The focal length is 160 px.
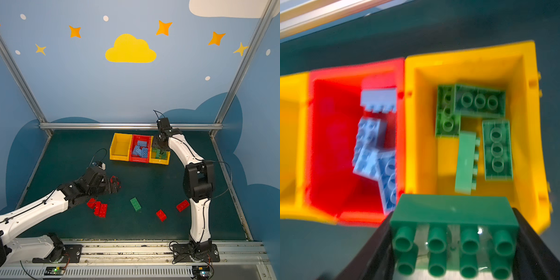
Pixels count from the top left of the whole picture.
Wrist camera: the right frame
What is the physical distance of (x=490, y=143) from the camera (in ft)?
0.589

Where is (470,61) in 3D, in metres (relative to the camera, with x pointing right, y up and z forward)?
(0.047, 0.069, 0.138)

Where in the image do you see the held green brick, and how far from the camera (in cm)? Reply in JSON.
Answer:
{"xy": [454, 209], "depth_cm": 7.9}

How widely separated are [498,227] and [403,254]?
0.047m

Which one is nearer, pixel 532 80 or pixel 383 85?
pixel 532 80

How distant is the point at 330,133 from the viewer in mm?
212

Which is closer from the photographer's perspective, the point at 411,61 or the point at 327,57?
the point at 411,61

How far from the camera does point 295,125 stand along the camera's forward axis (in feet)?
0.960

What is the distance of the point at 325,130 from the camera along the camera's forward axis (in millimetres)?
206

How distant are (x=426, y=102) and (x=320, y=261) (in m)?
0.299

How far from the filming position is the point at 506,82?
17.7cm

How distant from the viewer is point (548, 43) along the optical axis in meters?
0.172

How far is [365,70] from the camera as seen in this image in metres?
0.175

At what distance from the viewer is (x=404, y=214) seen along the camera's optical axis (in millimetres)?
81

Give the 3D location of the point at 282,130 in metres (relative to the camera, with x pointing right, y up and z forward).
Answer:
(-0.205, 0.014, 0.277)

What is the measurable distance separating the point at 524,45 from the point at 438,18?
0.153 metres

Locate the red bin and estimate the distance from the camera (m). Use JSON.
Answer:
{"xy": [325, 145], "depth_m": 0.207}

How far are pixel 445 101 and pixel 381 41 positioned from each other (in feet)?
0.506

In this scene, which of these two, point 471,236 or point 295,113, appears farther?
point 295,113
